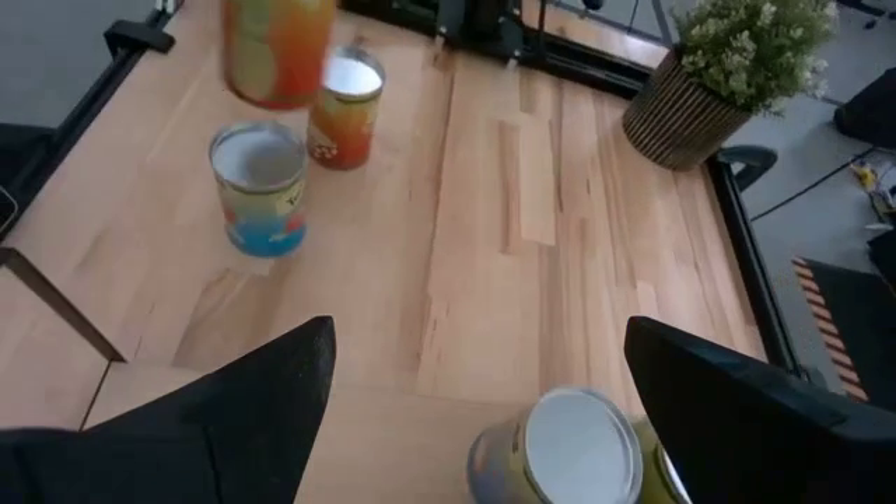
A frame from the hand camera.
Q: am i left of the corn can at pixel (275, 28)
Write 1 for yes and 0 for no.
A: 0
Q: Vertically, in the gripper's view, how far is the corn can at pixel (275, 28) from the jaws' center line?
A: 0.087 meters up
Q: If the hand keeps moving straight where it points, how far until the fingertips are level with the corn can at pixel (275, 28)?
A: 0.196 meters
